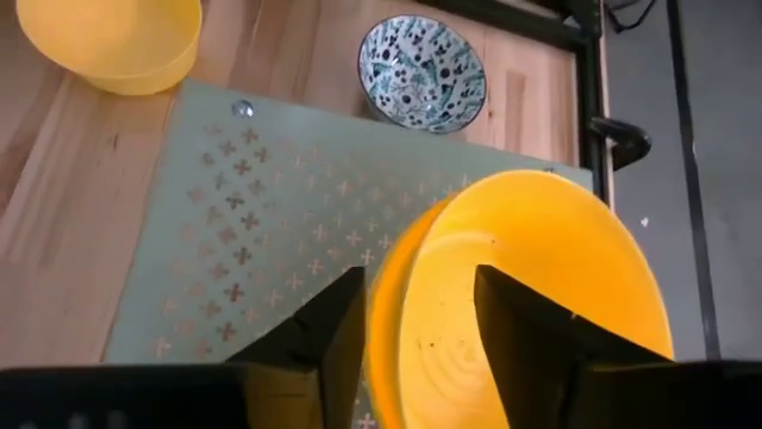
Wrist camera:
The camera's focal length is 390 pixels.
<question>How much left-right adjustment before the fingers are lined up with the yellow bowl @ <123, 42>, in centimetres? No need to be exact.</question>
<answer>About 24 cm left.</answer>
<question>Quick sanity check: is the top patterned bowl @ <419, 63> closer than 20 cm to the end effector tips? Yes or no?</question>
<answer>No</answer>
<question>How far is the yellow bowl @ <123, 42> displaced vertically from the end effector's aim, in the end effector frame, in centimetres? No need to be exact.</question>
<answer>Just 8 cm up.</answer>
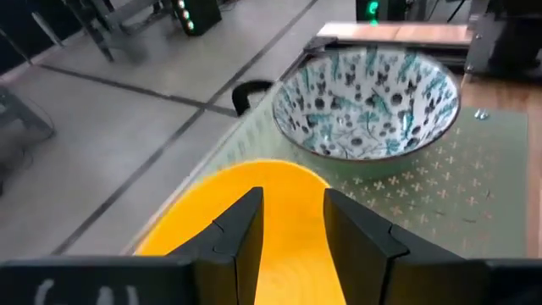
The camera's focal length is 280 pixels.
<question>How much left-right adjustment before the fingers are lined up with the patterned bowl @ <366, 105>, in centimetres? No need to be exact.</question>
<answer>About 7 cm right.</answer>
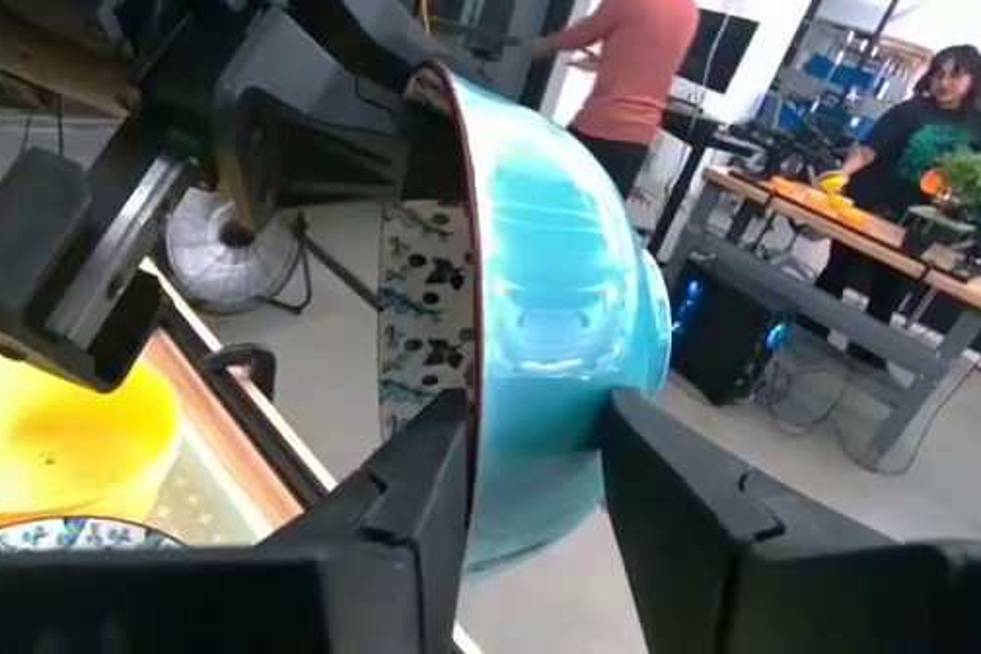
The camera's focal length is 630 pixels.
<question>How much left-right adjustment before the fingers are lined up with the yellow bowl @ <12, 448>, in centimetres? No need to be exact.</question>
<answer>About 25 cm left.</answer>
